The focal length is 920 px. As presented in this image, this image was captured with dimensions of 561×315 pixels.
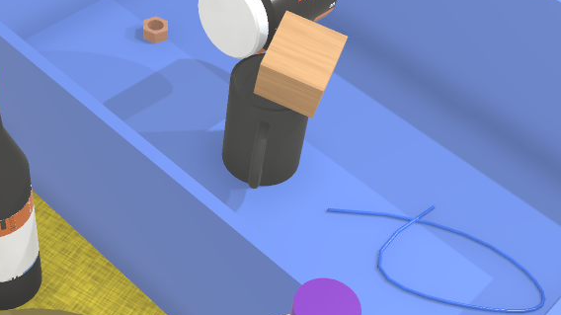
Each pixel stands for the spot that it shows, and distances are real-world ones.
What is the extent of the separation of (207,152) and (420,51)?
0.252 meters

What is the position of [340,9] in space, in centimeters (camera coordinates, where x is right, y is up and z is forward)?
(6.5, 16.1, 100.2)

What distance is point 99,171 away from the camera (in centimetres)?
70.0

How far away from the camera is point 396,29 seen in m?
0.960

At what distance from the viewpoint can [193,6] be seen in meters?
1.012

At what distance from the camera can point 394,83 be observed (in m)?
0.966

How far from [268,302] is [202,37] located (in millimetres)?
431

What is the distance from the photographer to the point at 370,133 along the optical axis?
91.2cm

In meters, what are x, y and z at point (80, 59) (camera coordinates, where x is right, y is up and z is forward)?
(-0.206, 0.101, 0.934)

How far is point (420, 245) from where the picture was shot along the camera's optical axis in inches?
32.52

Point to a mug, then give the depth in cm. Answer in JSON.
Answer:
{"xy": [260, 131], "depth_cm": 77.7}

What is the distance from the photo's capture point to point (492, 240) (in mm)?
840

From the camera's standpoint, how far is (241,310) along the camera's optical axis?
25.74 inches
